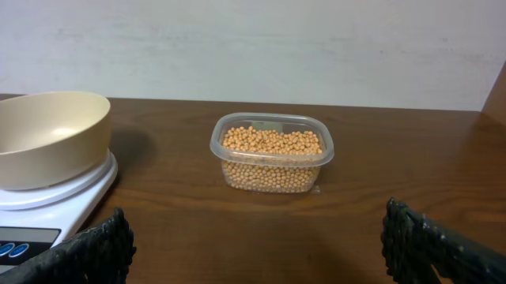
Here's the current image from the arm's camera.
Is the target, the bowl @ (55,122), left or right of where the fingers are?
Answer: left
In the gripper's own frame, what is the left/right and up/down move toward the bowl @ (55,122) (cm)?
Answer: left by 28.8 centimeters / down by 5.9 centimeters
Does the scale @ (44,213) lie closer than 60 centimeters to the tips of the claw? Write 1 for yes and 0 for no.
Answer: 1
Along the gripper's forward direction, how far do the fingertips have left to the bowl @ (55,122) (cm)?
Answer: roughly 27.6 centimeters
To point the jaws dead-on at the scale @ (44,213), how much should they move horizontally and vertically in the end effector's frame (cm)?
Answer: left by 23.0 centimeters / down by 12.0 centimeters
